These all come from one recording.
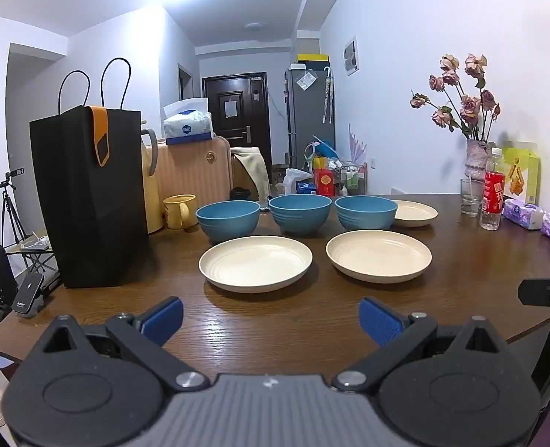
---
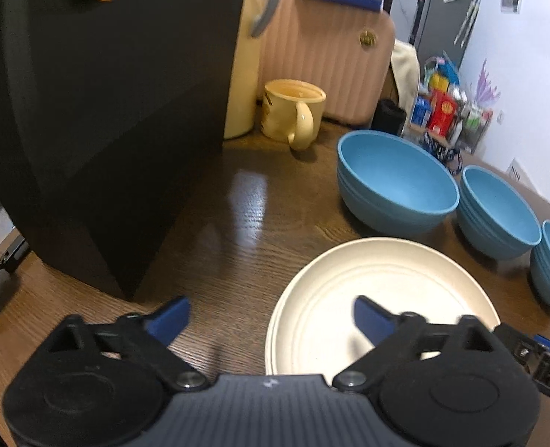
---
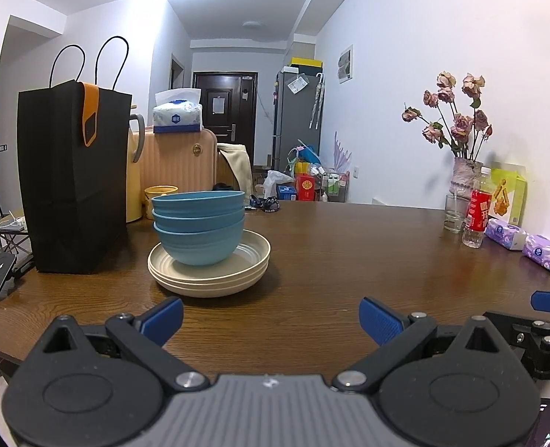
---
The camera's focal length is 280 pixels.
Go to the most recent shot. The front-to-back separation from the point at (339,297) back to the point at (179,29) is 284 cm.
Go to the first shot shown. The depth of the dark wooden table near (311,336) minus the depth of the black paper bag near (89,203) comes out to -7 cm.
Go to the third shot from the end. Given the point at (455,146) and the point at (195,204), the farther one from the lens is the point at (455,146).
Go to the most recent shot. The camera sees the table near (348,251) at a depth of 58 cm.
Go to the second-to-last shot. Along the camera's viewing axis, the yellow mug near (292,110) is 37 cm out.
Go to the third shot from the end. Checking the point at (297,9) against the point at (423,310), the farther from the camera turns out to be the point at (297,9).
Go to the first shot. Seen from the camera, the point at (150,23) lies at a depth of 233 cm.
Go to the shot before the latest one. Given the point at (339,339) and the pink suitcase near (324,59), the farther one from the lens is the pink suitcase near (324,59).
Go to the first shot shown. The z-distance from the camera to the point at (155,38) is 240 cm.
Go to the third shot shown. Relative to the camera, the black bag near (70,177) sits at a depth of 35 cm.
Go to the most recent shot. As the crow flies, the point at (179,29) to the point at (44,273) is 431 cm.
